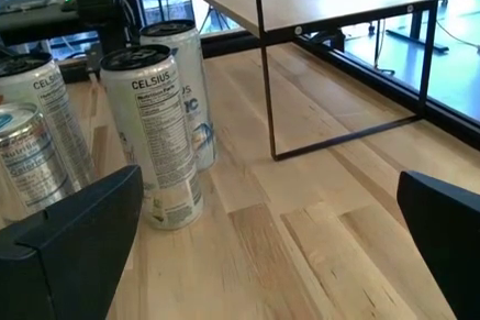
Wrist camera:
[INFO] gripper approach distance the can at (140, 68): 15.1 centimetres
[INFO] the can at (140, 68) left-right offset relative to the gripper: 8.5 centimetres left
